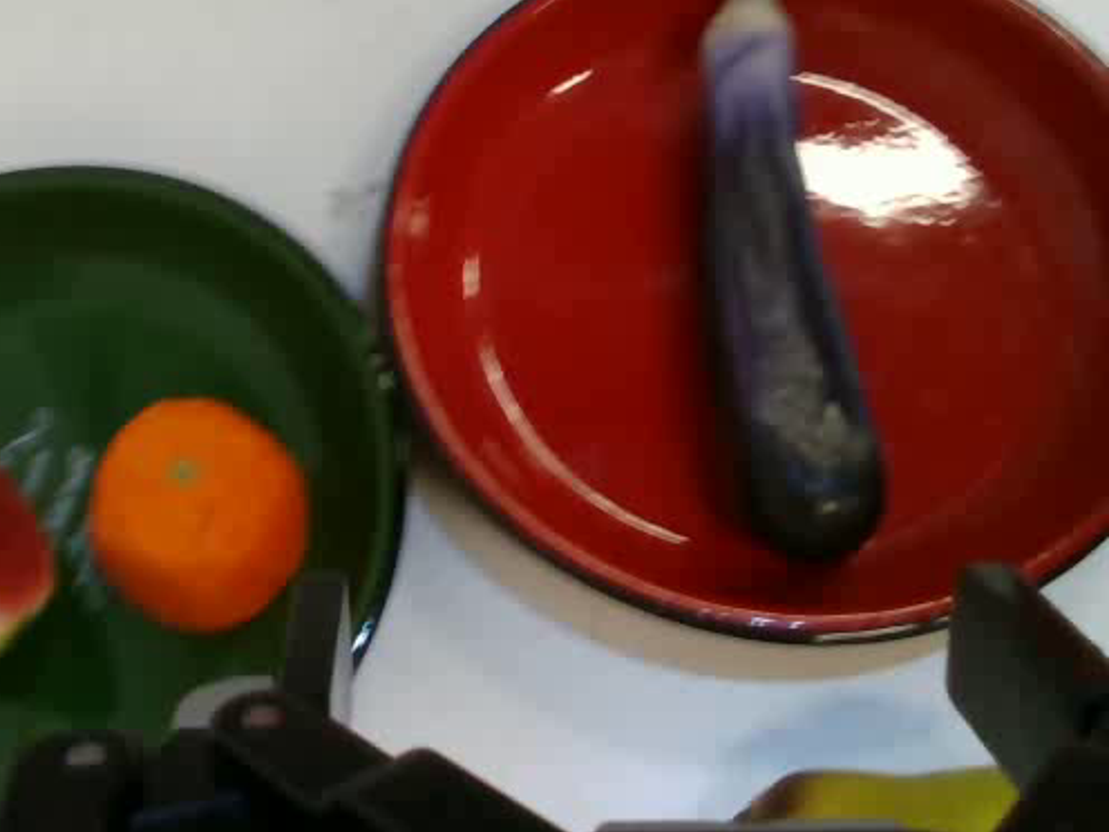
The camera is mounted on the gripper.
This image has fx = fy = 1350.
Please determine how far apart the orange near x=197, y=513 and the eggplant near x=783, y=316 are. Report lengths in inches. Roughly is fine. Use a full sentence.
The actual distance between the orange near x=197, y=513 and the eggplant near x=783, y=316 is close to 7 inches.
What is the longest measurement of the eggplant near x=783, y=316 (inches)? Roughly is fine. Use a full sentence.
The maximum extent of the eggplant near x=783, y=316 is roughly 7 inches.
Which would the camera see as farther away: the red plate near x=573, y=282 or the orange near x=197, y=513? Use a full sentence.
For the red plate near x=573, y=282 versus the orange near x=197, y=513, the deeper object is the red plate.
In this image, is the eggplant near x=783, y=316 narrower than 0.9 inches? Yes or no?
No
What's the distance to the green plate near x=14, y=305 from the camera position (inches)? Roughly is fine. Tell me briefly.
The depth of the green plate near x=14, y=305 is 18 inches.
